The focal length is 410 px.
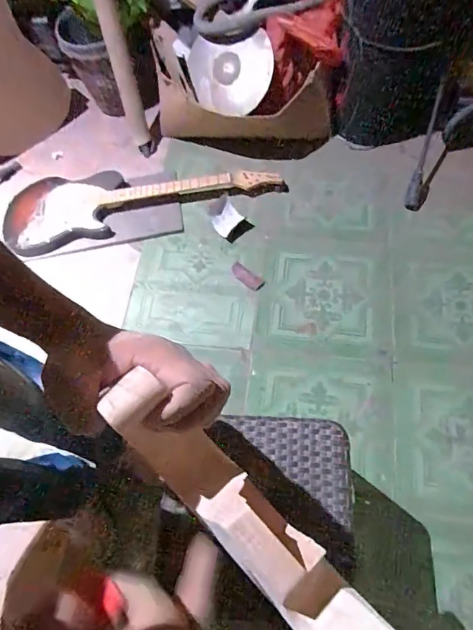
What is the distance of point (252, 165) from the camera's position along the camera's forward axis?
5.070 ft

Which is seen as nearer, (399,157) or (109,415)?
(109,415)

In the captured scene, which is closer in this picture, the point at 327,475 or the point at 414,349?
the point at 327,475

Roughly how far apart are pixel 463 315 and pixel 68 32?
1.548 meters

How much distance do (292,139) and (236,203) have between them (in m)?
0.304

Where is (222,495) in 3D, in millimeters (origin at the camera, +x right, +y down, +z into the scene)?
(-10, 131, 277)

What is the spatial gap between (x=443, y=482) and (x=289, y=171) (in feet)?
3.836

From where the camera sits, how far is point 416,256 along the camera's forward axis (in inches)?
51.30

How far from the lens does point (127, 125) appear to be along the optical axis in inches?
61.96

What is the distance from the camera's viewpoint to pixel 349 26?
131.2 cm

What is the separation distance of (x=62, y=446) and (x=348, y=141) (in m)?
1.337

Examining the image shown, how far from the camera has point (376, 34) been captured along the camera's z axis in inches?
51.23

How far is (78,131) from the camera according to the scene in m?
1.604

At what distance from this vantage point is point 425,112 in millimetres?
1396

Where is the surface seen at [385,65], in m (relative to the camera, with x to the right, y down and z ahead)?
(0.463, -0.752, 1.347)

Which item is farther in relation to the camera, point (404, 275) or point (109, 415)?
point (404, 275)

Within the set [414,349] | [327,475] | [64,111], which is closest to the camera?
[327,475]

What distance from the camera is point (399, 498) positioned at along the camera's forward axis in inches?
37.44

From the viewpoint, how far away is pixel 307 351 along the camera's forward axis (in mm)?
1173

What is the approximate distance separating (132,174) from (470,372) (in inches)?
50.24

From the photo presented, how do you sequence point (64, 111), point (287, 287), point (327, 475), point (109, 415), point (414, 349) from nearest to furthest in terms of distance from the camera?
point (109, 415)
point (327, 475)
point (414, 349)
point (287, 287)
point (64, 111)

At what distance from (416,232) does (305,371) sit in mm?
604

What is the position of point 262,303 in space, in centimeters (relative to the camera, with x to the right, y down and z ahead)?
(8.2, -2.1, 125.6)
